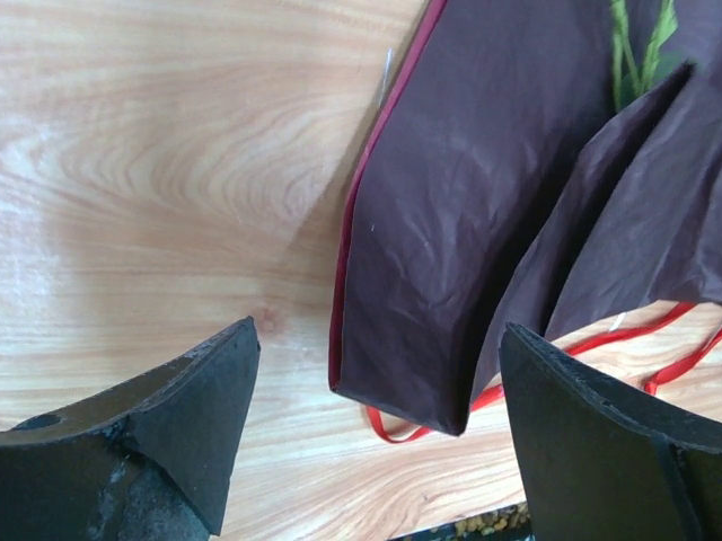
Along the viewing direction, how far away is point x=159, y=28?
Answer: 15.5 cm
Tell me the distance from the viewpoint to point x=619, y=454.
Answer: 7.4 cm
Which one is less deep in the scene, point x=535, y=50 or point x=55, y=151?
Answer: point x=55, y=151
